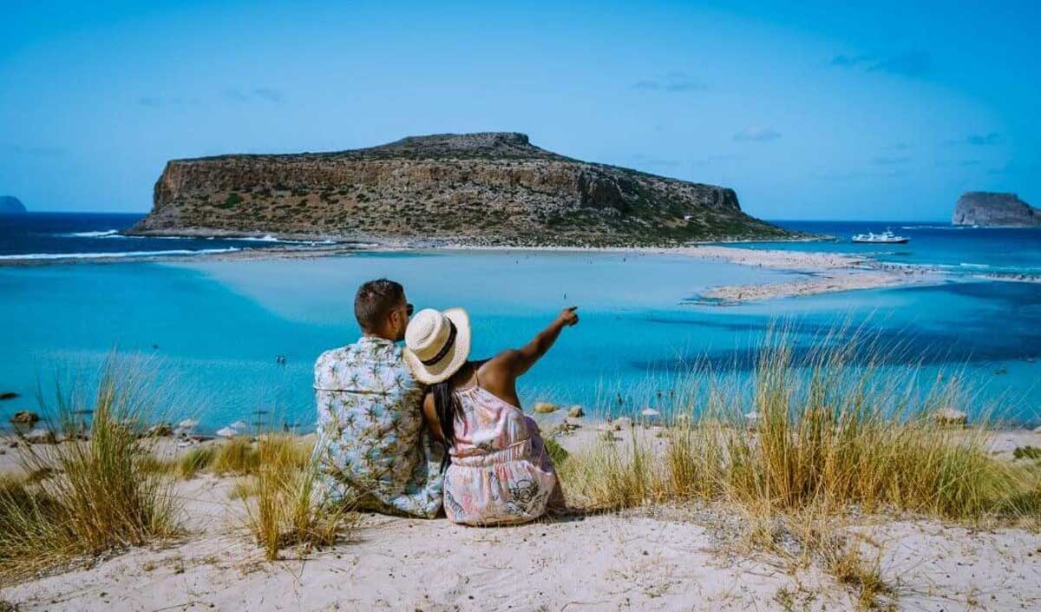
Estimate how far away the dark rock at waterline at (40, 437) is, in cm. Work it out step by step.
Opposite edges: (22, 437), (57, 437)
True size ≈ 33.3 cm
Size in pixels = 57 - 22 = 35 px
Focal length ≈ 760 px
Distance = focal length * true size / size in pixels = 760 * 33.3 / 35 = 723.1 cm
